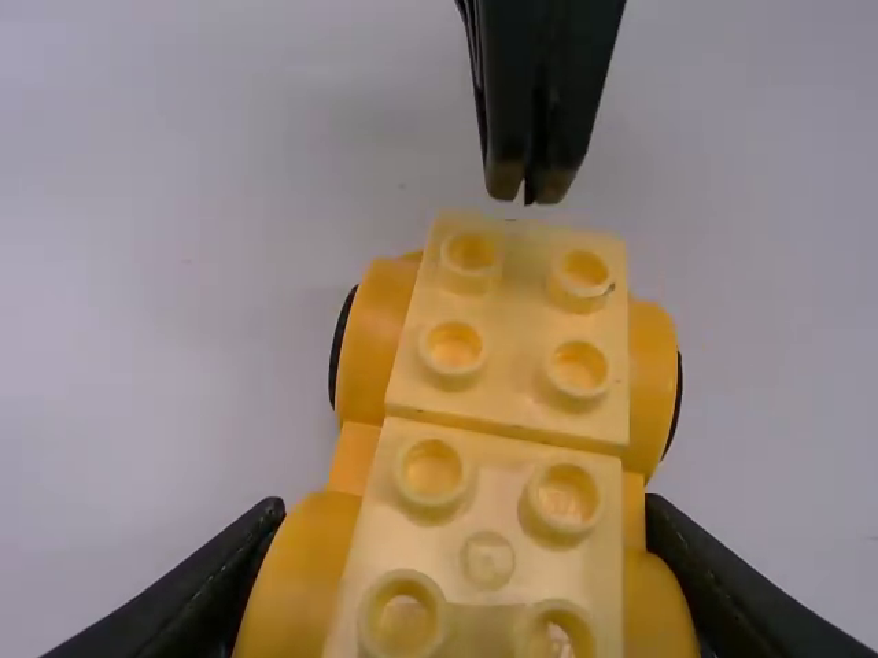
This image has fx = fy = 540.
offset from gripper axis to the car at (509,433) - 0.01m right and 0.03m up.
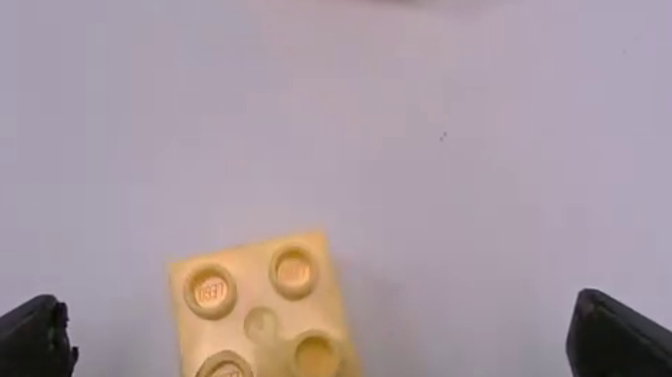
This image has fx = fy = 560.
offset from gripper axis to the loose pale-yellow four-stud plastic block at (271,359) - 0.01m left and 0.01m down.
